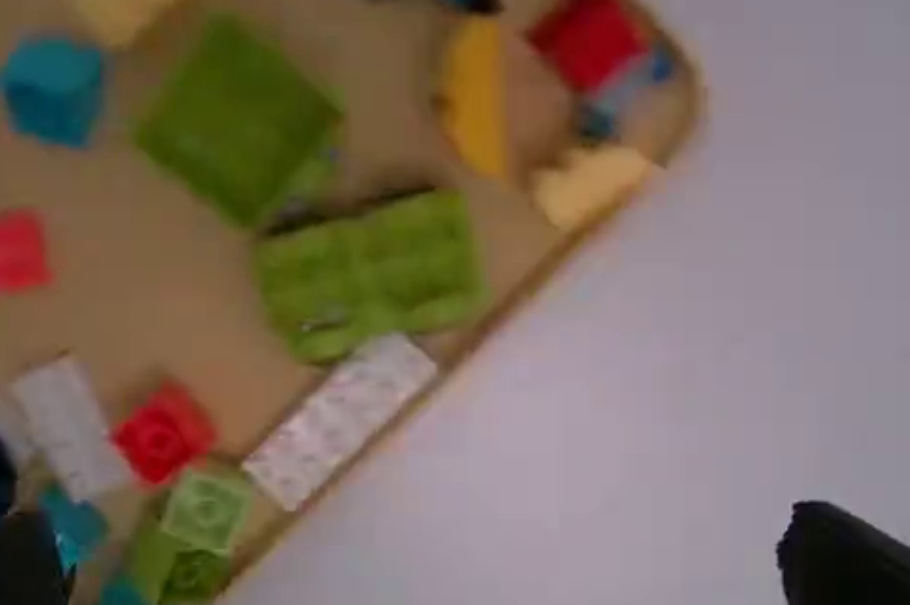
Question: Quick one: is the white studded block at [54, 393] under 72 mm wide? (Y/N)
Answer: Y

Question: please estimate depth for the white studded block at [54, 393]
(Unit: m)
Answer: 0.338 m

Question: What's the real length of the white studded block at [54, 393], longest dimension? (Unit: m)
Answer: 0.064 m

